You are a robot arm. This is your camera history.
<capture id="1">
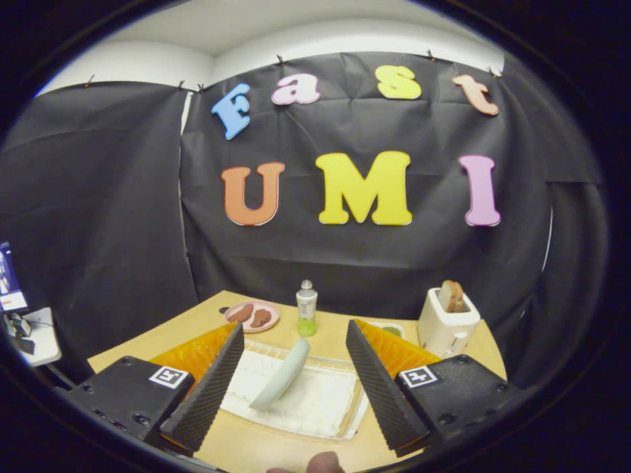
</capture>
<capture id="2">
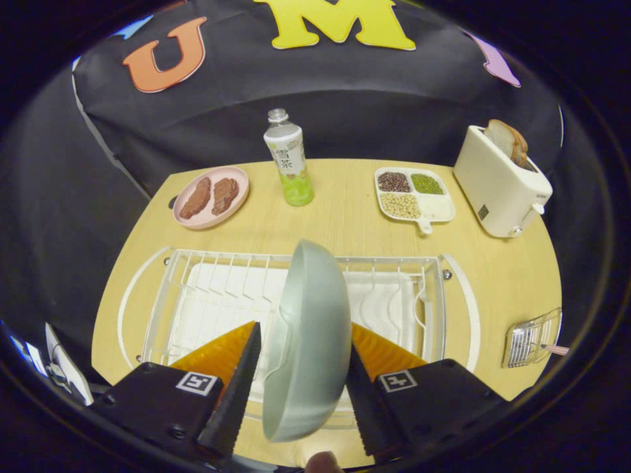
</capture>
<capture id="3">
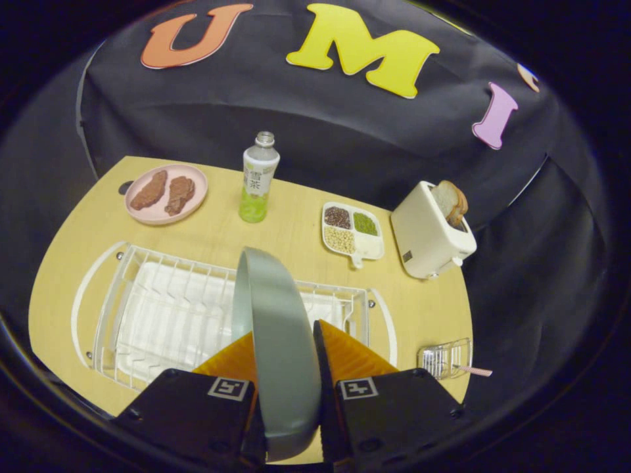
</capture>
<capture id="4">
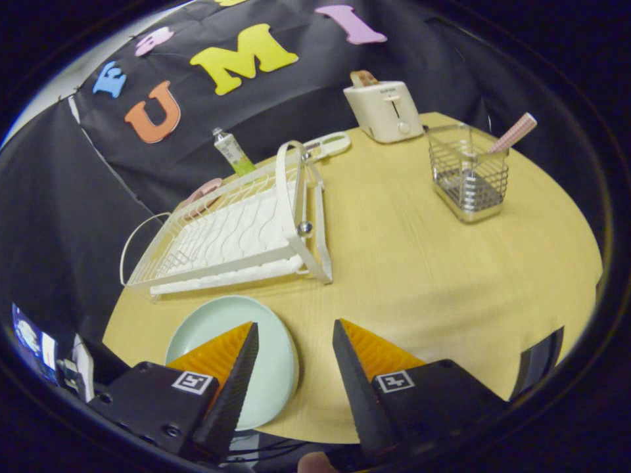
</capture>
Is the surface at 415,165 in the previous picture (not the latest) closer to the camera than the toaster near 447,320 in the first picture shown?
no

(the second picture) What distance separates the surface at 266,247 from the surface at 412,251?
26.1 cm

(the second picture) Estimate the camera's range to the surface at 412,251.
34.7 cm

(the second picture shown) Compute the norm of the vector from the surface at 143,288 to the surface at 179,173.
49.0 cm

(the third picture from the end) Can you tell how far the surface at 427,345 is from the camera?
23.7 cm

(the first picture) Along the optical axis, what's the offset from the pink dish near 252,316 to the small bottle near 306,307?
-9.7 cm

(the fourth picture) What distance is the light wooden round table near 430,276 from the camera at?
19.3 cm

